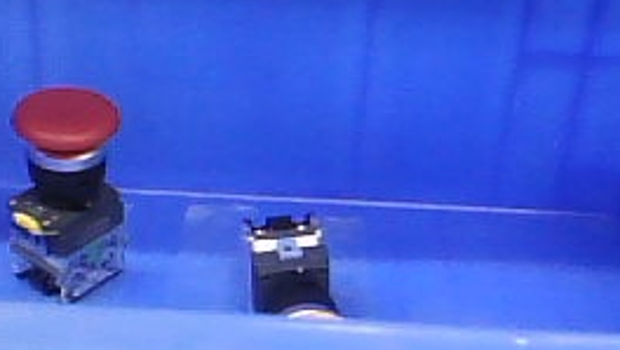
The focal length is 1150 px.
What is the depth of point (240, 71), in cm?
46.3
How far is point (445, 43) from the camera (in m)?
0.46
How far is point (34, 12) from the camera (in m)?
0.45
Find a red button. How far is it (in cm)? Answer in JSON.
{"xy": [66, 120], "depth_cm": 40.0}
